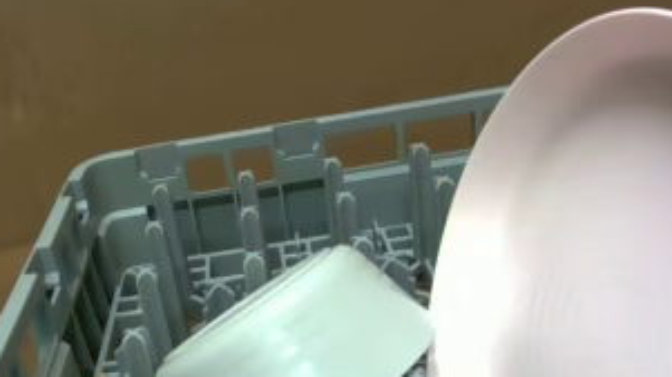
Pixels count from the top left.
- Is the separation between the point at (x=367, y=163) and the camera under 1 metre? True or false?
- true
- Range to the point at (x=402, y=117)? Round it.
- approximately 49 centimetres
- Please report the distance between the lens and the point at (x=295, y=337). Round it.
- approximately 24 centimetres
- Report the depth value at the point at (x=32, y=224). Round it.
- approximately 59 centimetres
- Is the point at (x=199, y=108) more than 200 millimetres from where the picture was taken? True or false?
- true
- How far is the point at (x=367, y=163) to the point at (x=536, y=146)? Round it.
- approximately 23 centimetres
